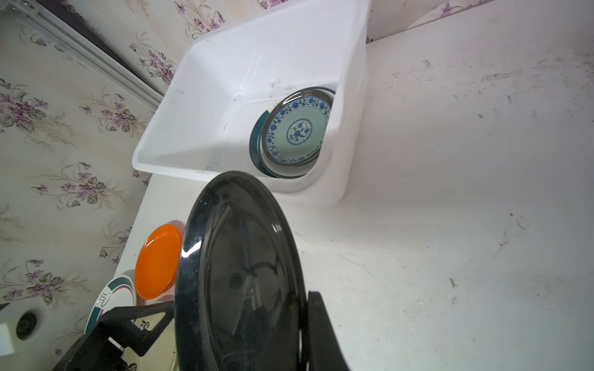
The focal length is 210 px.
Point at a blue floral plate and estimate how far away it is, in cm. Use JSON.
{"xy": [295, 122], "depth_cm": 41.6}
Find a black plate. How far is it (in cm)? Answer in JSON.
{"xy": [240, 286], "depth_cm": 13.0}
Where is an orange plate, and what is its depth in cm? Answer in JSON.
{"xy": [155, 271], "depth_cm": 47.3}
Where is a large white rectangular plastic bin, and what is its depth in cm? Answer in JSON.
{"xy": [298, 48], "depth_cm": 41.8}
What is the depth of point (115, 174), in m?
0.623
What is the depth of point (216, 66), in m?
0.520
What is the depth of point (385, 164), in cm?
33.7
